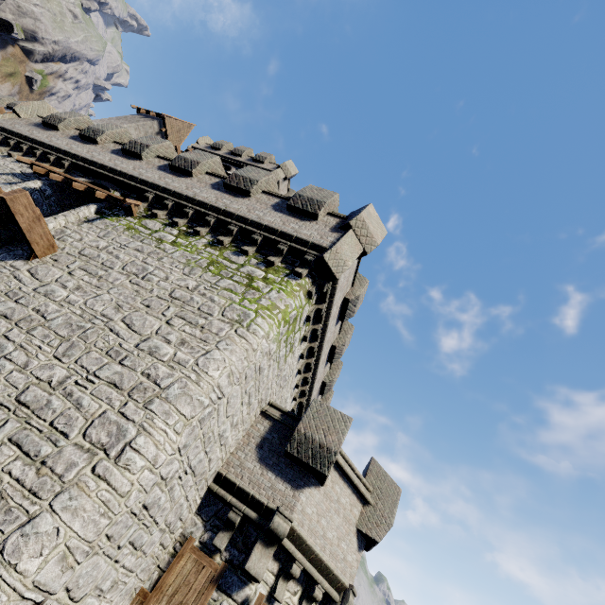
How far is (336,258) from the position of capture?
31.5 feet

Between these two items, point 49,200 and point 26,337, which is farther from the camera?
point 49,200

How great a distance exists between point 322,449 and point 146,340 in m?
5.49

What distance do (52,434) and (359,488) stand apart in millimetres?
8235

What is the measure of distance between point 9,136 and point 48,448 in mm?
17167

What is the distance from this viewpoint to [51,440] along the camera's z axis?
5.10 m

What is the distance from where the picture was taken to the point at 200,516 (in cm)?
791

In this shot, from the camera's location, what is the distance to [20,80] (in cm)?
7194

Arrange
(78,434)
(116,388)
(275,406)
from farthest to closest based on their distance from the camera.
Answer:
1. (275,406)
2. (116,388)
3. (78,434)

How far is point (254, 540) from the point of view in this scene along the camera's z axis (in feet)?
24.9

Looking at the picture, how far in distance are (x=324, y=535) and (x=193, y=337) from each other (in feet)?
21.5

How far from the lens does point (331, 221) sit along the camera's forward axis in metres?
11.2

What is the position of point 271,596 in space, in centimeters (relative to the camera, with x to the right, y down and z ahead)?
(-75, 716, 735)

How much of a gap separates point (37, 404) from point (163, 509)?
319 centimetres

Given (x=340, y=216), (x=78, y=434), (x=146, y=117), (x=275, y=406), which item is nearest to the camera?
(x=78, y=434)

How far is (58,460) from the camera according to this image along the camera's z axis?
4883 millimetres

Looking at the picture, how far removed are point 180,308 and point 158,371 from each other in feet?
6.26

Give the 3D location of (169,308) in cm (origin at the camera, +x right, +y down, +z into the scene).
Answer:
(-337, 16, 768)

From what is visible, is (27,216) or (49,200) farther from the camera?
(49,200)

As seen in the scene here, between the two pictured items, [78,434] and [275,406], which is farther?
[275,406]

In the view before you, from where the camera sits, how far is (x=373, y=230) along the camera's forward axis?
1114 centimetres

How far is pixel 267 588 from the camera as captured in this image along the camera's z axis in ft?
24.1

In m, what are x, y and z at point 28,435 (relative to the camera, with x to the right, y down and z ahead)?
(-4.63, 2.25, 5.12)
